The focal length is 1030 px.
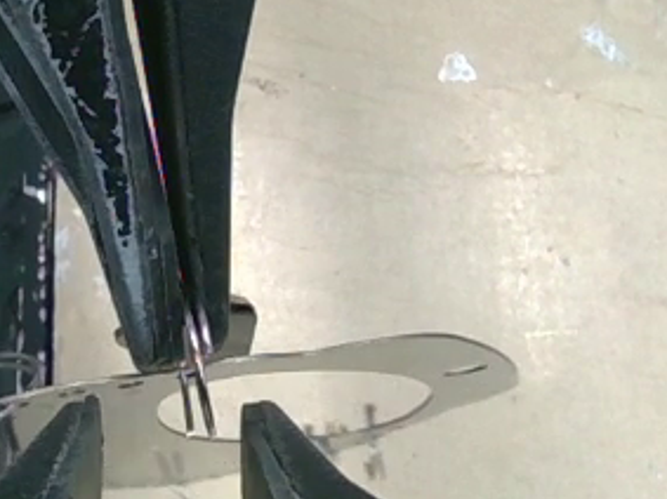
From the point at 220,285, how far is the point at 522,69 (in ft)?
1.15

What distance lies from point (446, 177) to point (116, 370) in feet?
0.54

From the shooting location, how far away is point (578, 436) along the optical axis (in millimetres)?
430

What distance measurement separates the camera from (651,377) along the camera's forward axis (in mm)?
443

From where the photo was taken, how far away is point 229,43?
5.43 inches

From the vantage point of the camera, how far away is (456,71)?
0.47 metres

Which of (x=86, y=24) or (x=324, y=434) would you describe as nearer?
(x=86, y=24)

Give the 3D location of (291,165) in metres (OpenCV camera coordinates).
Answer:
(-0.020, -0.037, 0.446)

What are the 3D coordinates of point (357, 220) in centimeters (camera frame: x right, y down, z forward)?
(0.8, -1.3, 44.3)

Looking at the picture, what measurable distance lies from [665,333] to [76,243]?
0.814 feet

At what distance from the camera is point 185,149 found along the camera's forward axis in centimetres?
14.3

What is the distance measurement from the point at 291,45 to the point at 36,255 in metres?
0.15

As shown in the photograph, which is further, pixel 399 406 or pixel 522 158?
pixel 522 158

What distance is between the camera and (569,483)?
1.389 feet

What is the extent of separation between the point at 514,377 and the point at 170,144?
0.31m

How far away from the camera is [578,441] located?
0.43 metres

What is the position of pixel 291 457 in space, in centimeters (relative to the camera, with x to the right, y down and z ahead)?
(-0.5, 2.2, 11.2)

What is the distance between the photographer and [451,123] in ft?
1.52

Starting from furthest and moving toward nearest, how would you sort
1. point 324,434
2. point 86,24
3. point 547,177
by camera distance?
point 547,177, point 324,434, point 86,24

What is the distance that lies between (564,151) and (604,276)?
5.8 centimetres

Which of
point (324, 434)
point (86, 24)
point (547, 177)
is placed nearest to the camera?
point (86, 24)

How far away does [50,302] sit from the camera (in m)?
0.41
